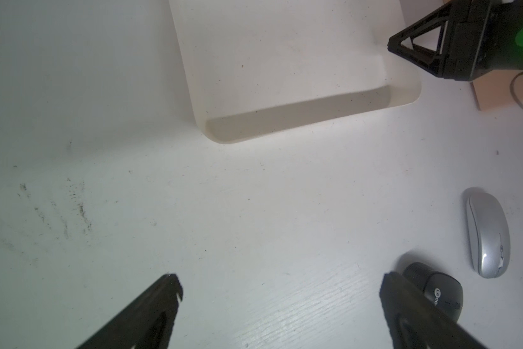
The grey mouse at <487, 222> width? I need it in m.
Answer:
0.055 m or so.
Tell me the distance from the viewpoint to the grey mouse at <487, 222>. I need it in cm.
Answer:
About 30.1 cm.
